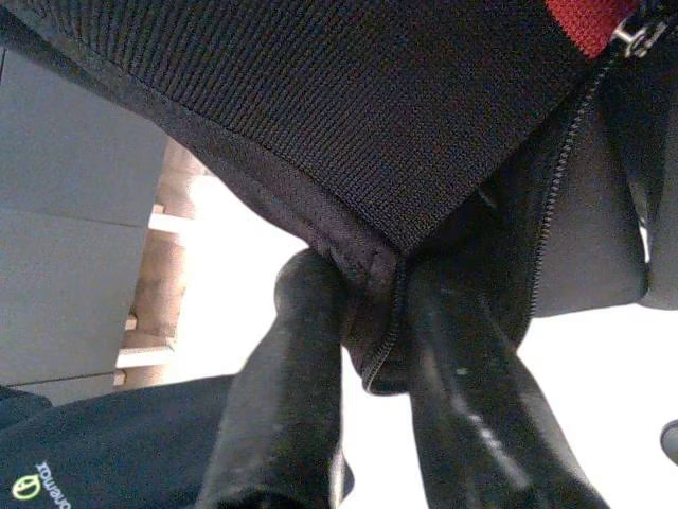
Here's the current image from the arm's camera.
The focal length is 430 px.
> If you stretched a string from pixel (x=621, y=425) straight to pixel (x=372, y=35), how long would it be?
approx. 0.695 m
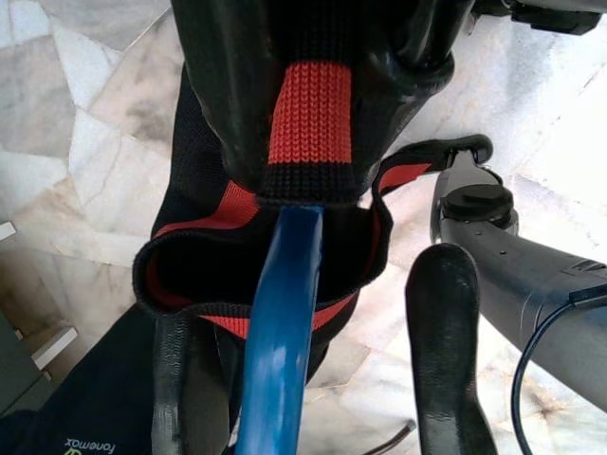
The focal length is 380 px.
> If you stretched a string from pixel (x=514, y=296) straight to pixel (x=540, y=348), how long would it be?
approx. 0.045 m
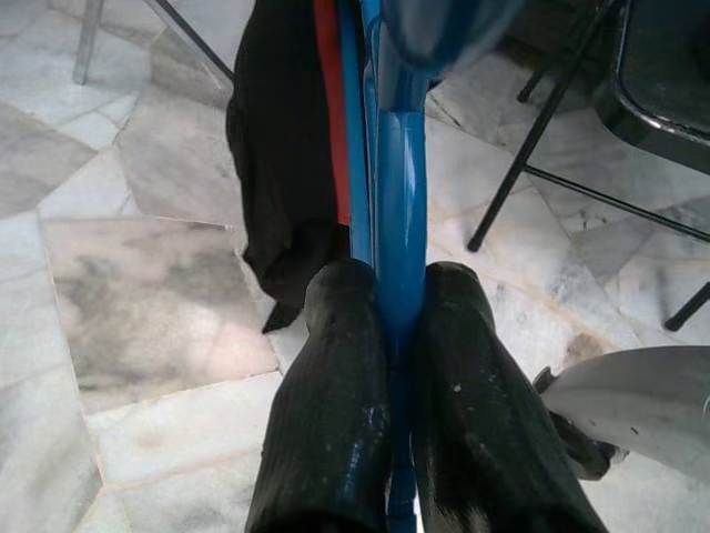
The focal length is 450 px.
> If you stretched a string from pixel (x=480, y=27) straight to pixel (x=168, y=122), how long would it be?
approx. 0.955 m
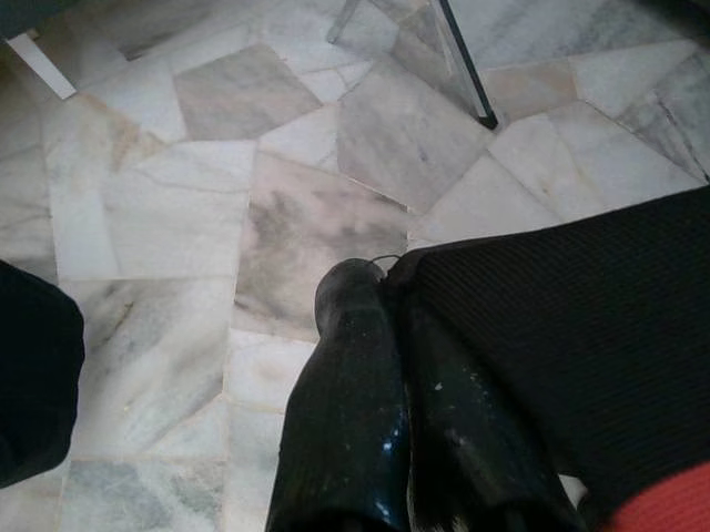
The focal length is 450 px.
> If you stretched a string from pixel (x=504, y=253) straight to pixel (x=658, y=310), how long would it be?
approx. 0.024 m
